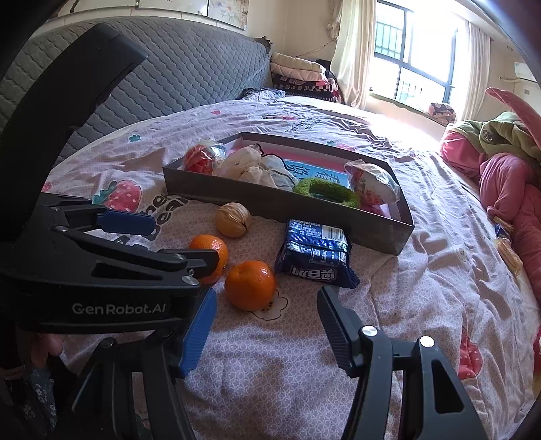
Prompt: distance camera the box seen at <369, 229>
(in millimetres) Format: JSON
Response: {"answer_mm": 185}

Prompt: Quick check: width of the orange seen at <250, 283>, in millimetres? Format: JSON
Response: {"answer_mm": 36}

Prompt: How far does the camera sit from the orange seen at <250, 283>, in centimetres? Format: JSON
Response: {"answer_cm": 13.8}

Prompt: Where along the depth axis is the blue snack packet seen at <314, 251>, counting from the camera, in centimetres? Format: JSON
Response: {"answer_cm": 15.2}

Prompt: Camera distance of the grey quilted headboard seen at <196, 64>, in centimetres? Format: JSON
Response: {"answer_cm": 75.2}

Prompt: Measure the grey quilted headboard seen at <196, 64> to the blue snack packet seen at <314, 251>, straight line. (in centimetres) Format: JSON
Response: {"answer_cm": 116.1}

